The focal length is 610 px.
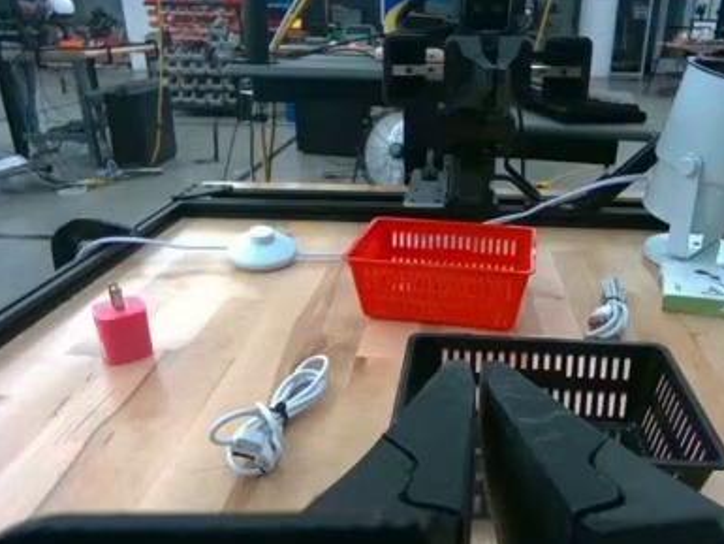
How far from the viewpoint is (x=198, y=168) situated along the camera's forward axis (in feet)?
11.348

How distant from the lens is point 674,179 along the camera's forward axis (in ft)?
1.883

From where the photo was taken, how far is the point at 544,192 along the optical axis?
2.456 feet

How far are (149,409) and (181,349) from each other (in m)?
0.074

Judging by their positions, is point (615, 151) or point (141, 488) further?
point (615, 151)

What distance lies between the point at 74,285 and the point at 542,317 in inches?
17.09

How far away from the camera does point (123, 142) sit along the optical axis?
3.564 m

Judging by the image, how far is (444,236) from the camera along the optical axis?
1.893ft

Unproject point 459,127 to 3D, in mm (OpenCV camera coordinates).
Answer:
(109, -160, 667)

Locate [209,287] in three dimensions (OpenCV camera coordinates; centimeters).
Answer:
(-14.4, 1.4, 59.9)

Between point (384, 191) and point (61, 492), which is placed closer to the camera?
point (61, 492)

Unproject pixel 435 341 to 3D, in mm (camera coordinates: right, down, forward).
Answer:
(46, 43, 377)

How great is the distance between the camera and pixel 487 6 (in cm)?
50.1

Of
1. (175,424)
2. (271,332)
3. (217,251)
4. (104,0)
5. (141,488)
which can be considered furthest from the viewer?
(104,0)

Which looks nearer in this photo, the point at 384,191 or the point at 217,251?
the point at 217,251

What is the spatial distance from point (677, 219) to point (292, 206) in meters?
0.445

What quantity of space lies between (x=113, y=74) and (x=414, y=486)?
13.934 feet

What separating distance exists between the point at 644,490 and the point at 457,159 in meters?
0.675

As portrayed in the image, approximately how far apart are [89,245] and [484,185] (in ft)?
1.438

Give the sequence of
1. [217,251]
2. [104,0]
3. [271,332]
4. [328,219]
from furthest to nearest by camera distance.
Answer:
[104,0] → [328,219] → [217,251] → [271,332]

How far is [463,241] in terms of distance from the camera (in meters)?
0.573

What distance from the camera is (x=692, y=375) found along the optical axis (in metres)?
0.434

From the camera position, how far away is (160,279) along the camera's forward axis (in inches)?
24.23
